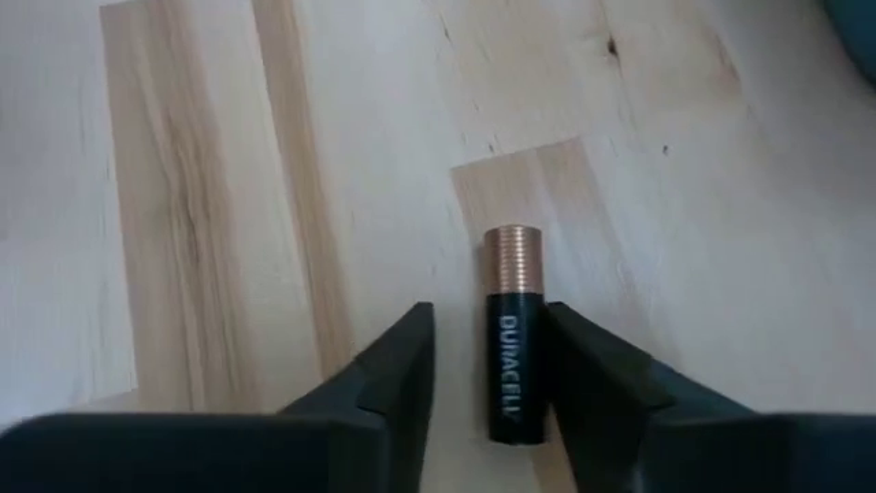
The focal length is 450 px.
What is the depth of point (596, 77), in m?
0.11
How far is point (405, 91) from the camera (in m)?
0.11
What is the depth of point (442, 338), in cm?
9.8
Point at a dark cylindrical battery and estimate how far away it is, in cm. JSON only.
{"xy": [512, 241], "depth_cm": 9.4}
